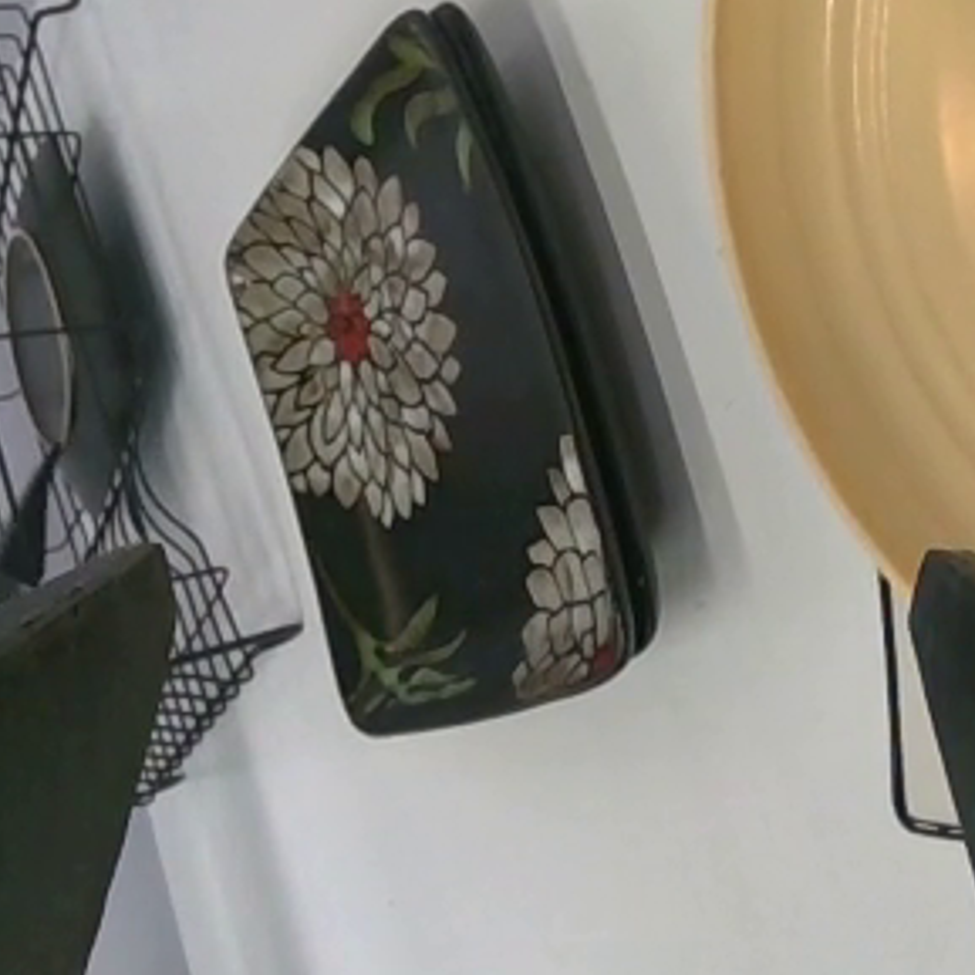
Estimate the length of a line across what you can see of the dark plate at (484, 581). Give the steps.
Real span: about 19.8 cm
Edges: (344, 88), (516, 709)
Span in pixels = sqrt((516 - 344)^2 + (709 - 88)^2) = 644 px
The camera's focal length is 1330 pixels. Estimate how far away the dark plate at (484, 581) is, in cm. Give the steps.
Distance from the camera = focal length * real span / span in pixels = 1330 * 19.8 / 644 = 40.9 cm
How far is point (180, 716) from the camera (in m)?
0.765
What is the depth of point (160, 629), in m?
0.135
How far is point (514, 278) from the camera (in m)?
0.374
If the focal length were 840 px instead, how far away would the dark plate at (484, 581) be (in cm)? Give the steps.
Distance from the camera = focal length * real span / span in pixels = 840 * 19.8 / 644 = 25.8 cm
